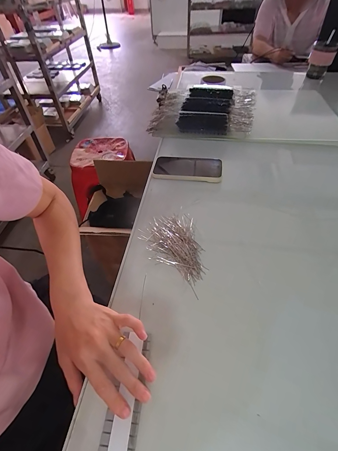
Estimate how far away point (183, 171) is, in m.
0.56
